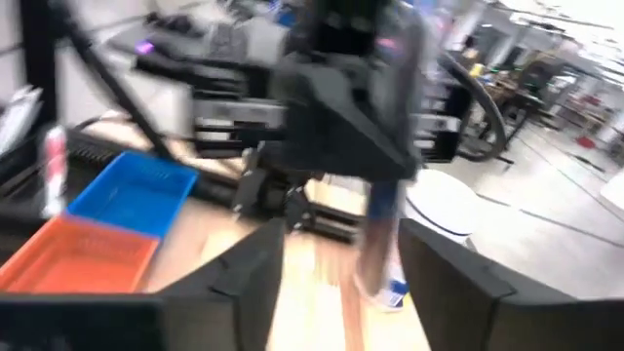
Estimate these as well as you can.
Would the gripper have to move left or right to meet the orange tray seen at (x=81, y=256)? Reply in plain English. Left, that's it.
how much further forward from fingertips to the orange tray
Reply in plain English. That'd be 0.220 meters.
